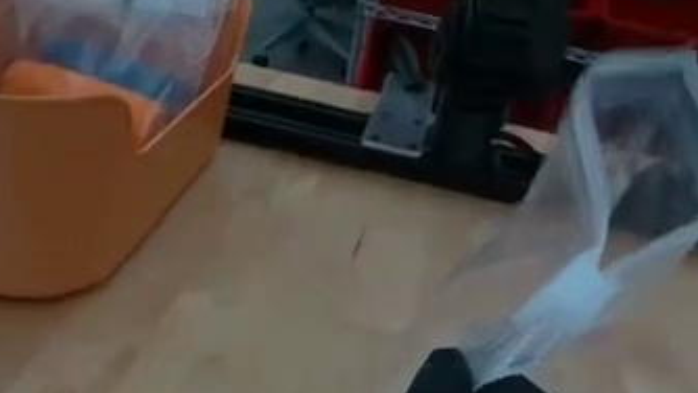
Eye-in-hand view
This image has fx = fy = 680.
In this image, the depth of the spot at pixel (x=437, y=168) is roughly 55.0 cm.
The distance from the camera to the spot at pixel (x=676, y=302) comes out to 45.7 cm.
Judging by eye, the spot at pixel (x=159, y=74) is 49.7 cm from the camera.
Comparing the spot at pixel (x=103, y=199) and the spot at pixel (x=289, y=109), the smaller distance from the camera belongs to the spot at pixel (x=103, y=199).
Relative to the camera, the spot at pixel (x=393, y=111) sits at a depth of 62.2 cm.
